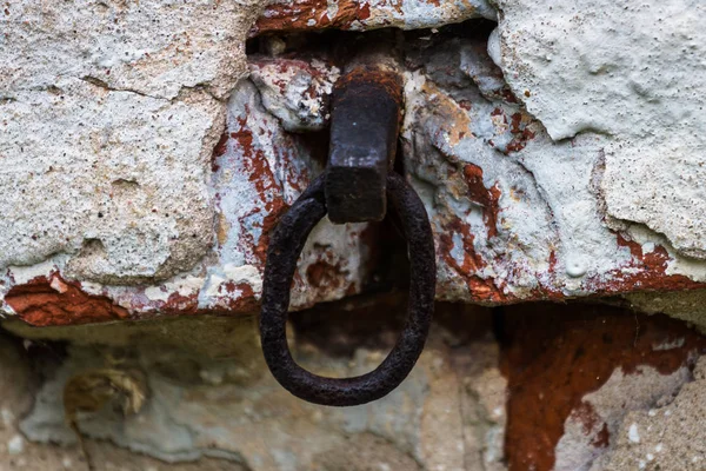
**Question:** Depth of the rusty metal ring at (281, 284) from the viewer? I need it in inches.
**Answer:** 12.8 inches

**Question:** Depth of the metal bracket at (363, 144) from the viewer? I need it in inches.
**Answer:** 12.5 inches

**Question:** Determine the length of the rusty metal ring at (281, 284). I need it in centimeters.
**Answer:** 6.5 centimeters

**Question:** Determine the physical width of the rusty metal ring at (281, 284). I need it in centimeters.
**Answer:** 4.6 centimeters

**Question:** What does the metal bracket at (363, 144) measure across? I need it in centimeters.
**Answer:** 1.7 centimeters

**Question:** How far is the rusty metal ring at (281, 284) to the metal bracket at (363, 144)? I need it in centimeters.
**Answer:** 4.3 centimeters

